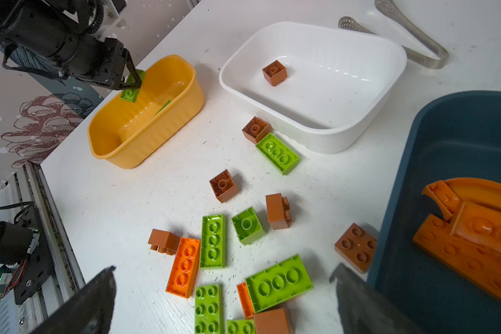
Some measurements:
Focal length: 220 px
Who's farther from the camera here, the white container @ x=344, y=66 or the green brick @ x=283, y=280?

The white container

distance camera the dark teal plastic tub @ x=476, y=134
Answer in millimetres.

232 millimetres

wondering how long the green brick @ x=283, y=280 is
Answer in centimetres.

6.3 centimetres

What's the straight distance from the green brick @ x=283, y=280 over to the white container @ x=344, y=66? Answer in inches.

12.1 inches

